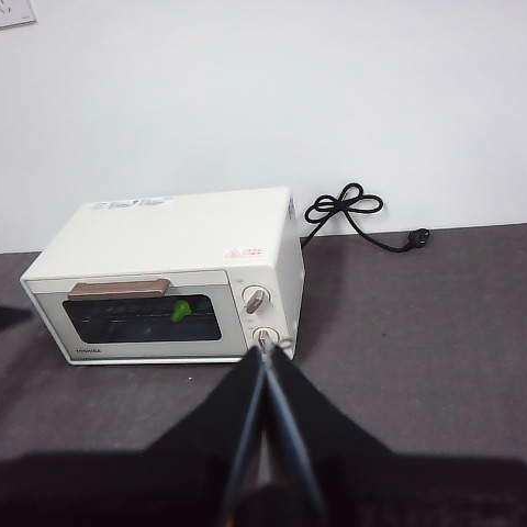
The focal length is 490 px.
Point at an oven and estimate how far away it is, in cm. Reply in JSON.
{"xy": [171, 279], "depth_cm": 65.1}
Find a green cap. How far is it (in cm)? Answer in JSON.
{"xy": [181, 311], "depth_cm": 68.3}
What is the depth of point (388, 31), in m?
0.79
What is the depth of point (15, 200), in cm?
107.9
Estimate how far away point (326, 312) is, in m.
0.83
